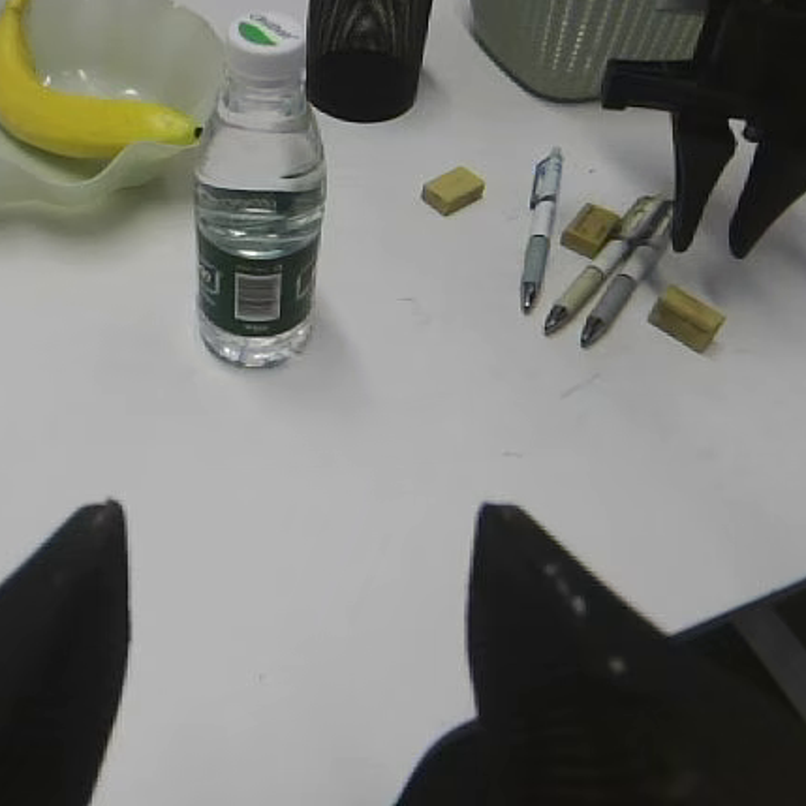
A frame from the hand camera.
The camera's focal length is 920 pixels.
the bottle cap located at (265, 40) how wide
Close to 2.8cm.
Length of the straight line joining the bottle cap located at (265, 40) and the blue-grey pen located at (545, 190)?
They're about 26.9cm apart.
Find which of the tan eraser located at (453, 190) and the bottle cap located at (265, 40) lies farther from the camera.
The tan eraser.
